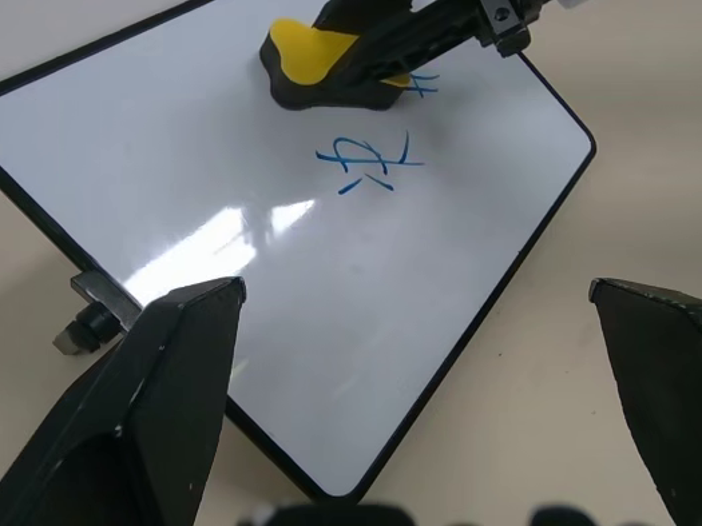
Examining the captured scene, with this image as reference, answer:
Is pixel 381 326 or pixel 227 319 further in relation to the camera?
pixel 381 326

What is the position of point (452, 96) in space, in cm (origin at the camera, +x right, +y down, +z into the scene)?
(5.3, -8.7, 26.9)

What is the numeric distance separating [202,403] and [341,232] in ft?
0.443

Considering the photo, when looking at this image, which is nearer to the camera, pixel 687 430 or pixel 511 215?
pixel 687 430

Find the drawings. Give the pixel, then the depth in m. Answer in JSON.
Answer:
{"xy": [372, 158], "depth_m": 0.229}

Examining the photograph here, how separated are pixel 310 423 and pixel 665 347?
12.3cm

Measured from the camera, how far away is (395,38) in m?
0.210

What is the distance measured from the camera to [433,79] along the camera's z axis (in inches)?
10.42

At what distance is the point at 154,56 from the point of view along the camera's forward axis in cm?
18.9

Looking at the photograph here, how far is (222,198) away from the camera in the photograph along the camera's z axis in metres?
0.188

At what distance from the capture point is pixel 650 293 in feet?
0.276

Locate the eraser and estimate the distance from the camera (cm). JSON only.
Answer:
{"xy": [328, 58], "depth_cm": 23.0}

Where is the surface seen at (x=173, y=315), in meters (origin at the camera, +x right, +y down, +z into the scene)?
(-0.025, 0.008, 0.076)

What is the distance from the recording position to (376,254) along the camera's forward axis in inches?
8.48

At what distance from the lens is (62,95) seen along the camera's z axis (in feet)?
0.544

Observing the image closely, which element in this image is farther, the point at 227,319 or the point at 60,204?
the point at 60,204

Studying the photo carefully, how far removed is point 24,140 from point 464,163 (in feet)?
0.603

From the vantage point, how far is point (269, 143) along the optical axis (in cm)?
20.5

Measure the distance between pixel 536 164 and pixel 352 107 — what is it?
11.8 cm
